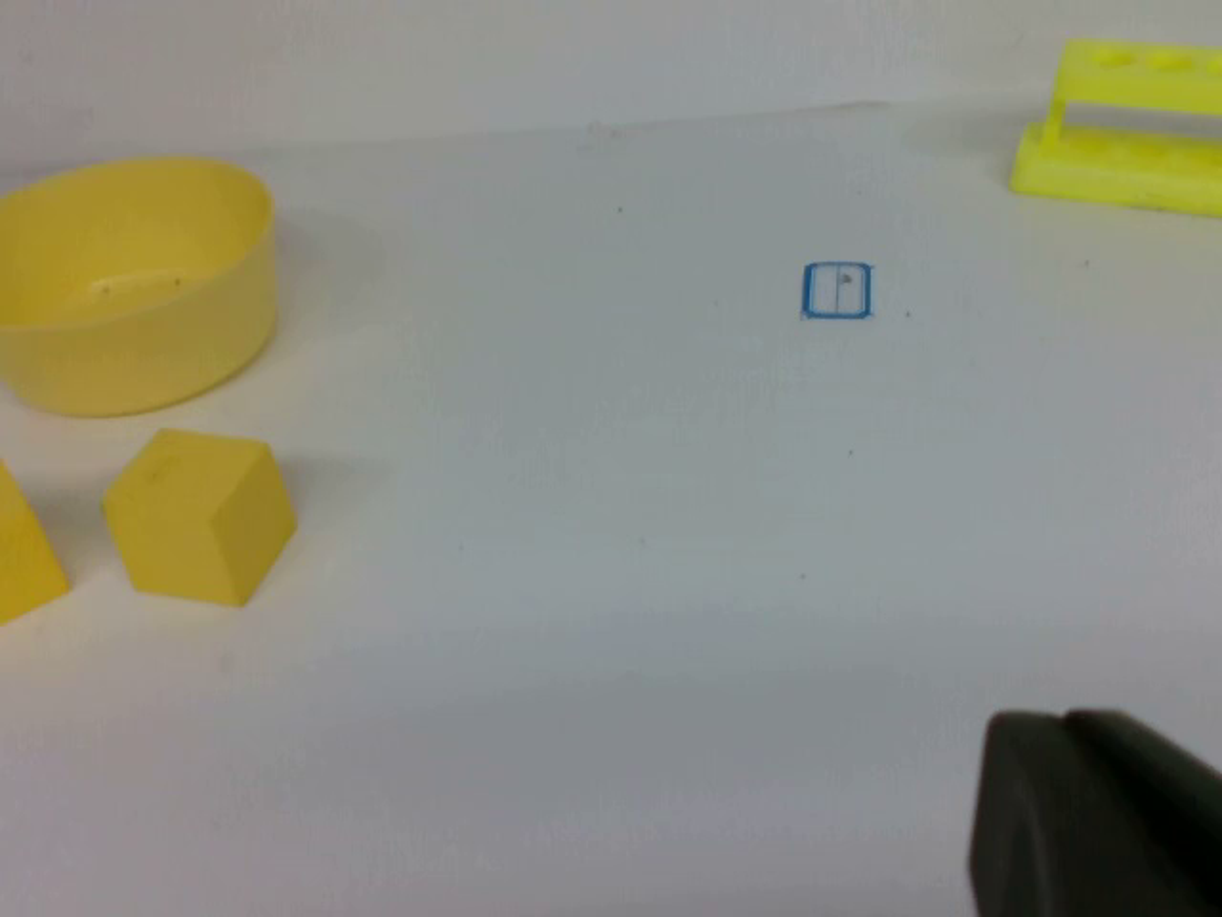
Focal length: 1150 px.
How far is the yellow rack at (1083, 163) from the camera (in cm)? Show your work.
Real span ≈ 6.8 cm
Opposite edges: (1116, 203), (1126, 44)
Span in pixels = sqrt((1126 - 1116)^2 + (203 - 44)^2) = 159 px
Distance = focal length * real span / span in pixels = 1150 * 6.8 / 159 = 49.2 cm
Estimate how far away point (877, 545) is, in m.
0.364
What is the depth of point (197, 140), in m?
0.603
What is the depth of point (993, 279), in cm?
47.1
